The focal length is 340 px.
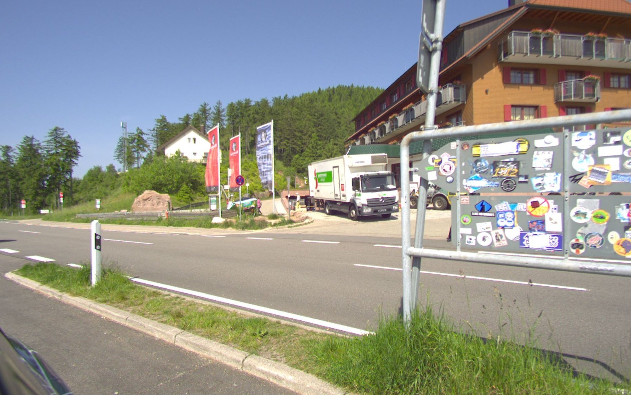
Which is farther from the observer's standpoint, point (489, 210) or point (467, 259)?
point (467, 259)

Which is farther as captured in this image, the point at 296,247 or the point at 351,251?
the point at 296,247

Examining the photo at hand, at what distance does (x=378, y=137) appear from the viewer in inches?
1682

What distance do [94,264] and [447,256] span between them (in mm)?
8837

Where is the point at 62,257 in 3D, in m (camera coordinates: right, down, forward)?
(-7.23, 1.66, 9.64)

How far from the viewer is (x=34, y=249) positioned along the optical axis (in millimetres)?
11700

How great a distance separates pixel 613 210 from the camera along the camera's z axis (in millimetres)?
1818

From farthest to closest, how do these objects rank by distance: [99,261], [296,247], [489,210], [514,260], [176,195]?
1. [176,195]
2. [296,247]
3. [99,261]
4. [514,260]
5. [489,210]

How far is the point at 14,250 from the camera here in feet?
37.2

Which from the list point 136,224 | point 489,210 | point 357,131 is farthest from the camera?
point 357,131

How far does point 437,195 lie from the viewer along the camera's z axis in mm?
23628

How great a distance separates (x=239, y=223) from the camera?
1857cm

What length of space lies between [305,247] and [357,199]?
312 inches

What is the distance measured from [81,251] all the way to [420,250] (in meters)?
10.6

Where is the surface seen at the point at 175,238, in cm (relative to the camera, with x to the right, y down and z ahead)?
(-660, 188, 1594)

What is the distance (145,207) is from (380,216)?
26.6 m

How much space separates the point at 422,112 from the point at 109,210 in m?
40.7

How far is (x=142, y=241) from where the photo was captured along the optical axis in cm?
1428

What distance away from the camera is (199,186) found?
4828 cm

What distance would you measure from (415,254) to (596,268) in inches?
150

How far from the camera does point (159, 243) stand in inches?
528

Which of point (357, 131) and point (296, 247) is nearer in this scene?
point (296, 247)

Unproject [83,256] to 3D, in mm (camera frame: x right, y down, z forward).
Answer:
(-6676, 1650, 9720)
